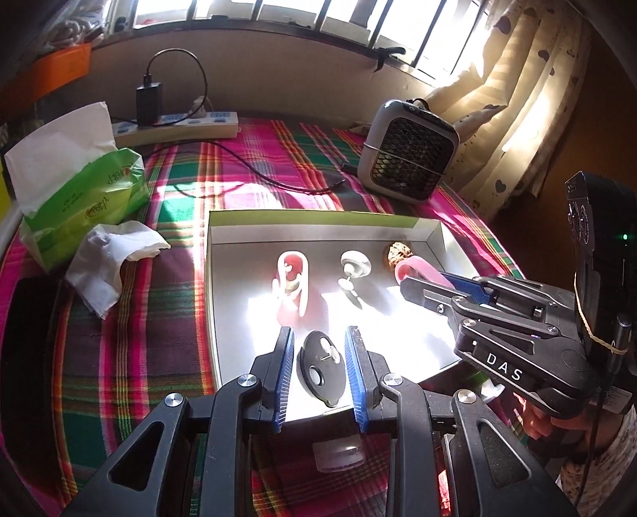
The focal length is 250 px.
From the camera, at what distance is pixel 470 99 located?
1.406 feet

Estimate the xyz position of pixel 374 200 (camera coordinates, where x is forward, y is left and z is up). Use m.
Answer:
(0.299, -0.072, 0.090)

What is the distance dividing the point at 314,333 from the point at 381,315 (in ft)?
0.223

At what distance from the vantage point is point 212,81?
35.5cm

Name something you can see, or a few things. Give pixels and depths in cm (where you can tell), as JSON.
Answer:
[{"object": "black cable", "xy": [255, 167]}, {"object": "crumpled tissue", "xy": [108, 259], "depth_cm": 12.6}]

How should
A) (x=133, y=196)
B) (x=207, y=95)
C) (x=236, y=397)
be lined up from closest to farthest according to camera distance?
(x=236, y=397)
(x=133, y=196)
(x=207, y=95)

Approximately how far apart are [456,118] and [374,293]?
569 millimetres

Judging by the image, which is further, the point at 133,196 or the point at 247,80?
the point at 247,80

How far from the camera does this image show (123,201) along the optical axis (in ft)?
0.517

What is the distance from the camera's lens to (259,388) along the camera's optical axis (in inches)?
2.93

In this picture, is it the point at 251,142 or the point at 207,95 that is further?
the point at 207,95

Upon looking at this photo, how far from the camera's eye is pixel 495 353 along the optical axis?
83 millimetres

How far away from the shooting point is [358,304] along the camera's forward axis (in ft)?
0.621

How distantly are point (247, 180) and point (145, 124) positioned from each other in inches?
8.79

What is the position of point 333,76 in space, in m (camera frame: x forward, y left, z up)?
(0.427, -0.035, 0.439)

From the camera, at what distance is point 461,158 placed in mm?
637

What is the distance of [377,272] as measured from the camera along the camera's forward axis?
217mm

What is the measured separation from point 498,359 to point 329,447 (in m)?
0.091
